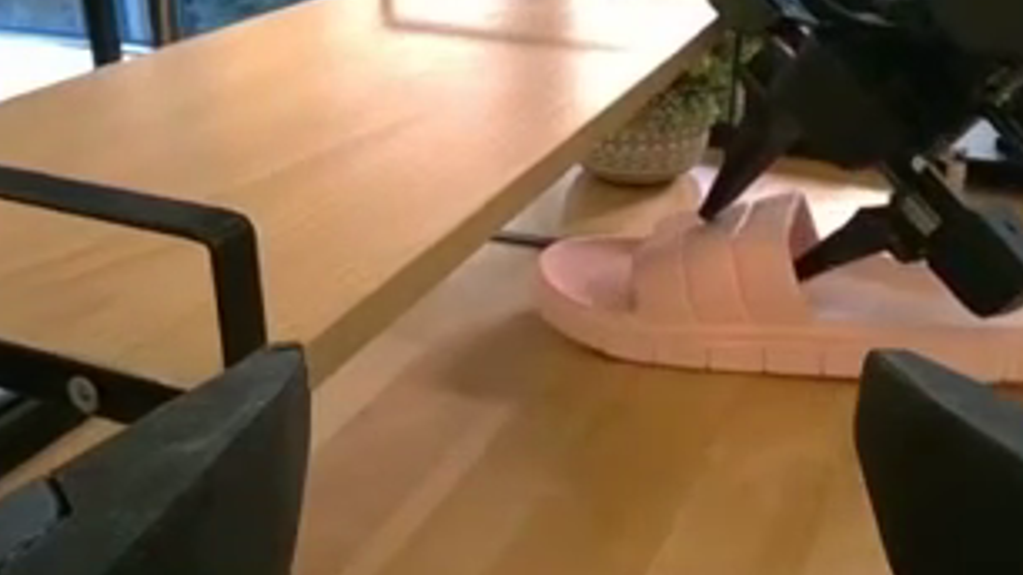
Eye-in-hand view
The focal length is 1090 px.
The pink strap at (x=710, y=265) — how wide is it in reality (cm)? A rough figure will do. 7 cm, roughly.
Camera-to-pink strap at (x=710, y=265) range (cm)? A rough figure will do. It's roughly 50 cm from the lens.
